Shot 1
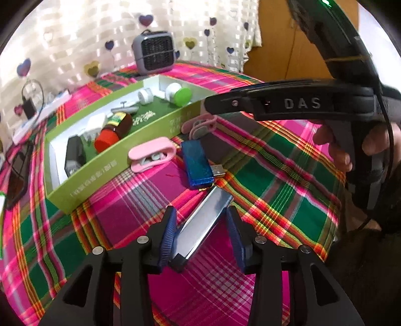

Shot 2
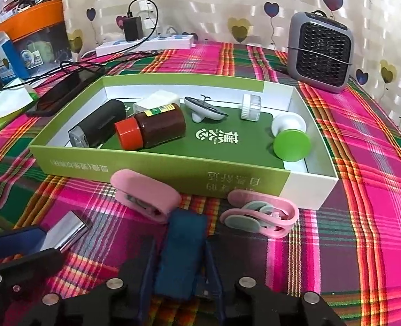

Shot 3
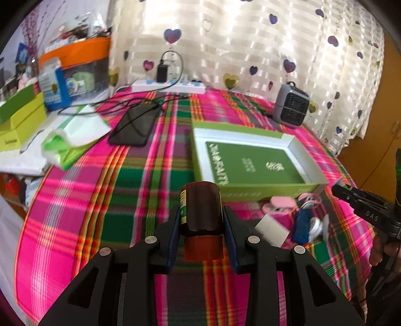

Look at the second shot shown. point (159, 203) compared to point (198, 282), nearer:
point (198, 282)
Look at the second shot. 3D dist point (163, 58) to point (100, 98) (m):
0.203
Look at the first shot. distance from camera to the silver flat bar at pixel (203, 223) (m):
0.110
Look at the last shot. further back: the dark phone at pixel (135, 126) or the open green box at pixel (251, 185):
dark phone
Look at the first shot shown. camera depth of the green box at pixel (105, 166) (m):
0.126
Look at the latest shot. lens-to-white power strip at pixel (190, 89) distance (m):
0.466
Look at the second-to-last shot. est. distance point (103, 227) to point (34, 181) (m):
0.098
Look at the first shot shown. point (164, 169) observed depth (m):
0.154
